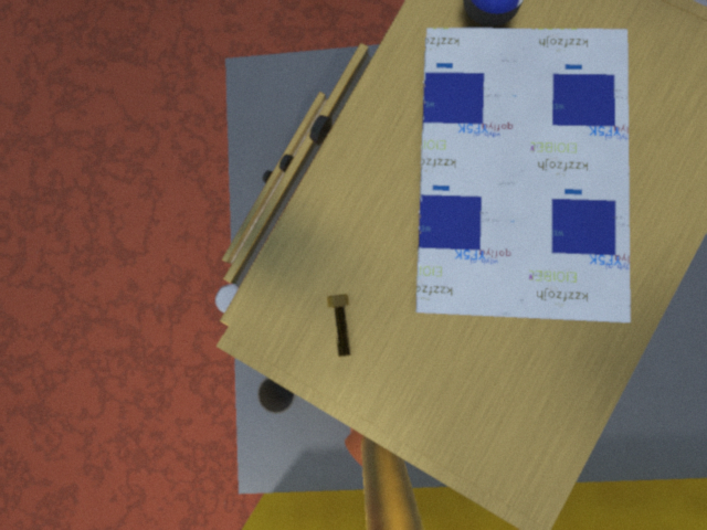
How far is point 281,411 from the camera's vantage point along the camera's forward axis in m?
0.81

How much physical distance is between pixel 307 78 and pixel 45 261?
5.274 ft

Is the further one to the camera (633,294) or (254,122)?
(254,122)

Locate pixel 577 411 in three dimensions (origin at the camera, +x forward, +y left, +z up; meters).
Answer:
(0.306, -0.156, -0.102)

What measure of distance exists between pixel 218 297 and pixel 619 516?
90.7 cm

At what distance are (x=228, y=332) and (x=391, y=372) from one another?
0.407 ft

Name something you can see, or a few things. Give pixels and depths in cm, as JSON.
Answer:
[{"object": "bolt", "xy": [340, 322], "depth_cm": 31.0}, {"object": "book", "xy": [525, 175], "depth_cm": 31.1}, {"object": "cup", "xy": [274, 396], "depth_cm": 87.6}]

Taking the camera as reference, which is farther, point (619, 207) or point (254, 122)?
point (254, 122)

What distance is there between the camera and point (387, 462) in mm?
607

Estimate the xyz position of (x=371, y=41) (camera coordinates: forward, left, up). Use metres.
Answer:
(1.908, -0.079, 0.972)

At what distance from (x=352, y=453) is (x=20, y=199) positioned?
78.29 inches

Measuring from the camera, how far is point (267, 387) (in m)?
0.86

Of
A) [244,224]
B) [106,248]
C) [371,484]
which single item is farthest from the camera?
[106,248]

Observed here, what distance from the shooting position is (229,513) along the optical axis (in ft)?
5.78

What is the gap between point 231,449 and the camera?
1.78 m

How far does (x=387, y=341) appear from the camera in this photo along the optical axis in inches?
12.54

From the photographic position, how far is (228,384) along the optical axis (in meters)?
1.81

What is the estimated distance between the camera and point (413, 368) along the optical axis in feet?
1.04
